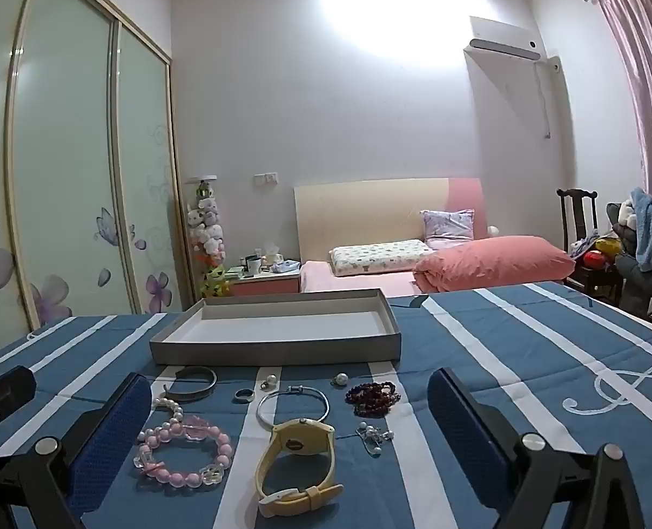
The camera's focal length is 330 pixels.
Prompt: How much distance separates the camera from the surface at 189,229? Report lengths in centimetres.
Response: 241.3 centimetres from the camera.

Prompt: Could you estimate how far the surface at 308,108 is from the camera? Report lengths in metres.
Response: The depth is 2.335 metres.

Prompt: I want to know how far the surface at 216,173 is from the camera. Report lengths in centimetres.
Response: 237.5 centimetres.

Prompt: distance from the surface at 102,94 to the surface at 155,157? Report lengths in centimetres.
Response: approx 70.1 centimetres

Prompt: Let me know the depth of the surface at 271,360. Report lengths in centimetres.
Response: The depth is 38.9 centimetres.

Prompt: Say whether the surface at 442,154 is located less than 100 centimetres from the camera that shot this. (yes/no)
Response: No.

